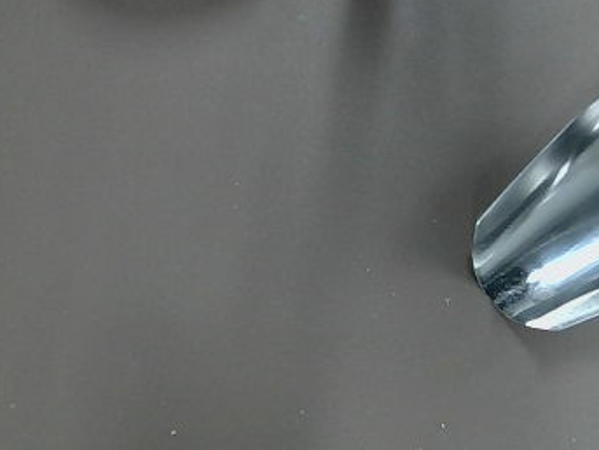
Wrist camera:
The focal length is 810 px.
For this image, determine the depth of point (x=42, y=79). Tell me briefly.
Depth: 17.9 inches.
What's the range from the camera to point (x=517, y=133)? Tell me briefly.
16.8 inches or so.
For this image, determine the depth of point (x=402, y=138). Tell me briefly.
Close to 17.0 inches.
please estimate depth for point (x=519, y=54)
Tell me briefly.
Somewhere near 17.2 inches.
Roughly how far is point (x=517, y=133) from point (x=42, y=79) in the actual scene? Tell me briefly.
Around 10.2 inches, point to point.
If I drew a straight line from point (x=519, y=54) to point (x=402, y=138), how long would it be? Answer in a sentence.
I get 3.2 inches.
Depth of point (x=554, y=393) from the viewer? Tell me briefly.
About 15.5 inches from the camera.
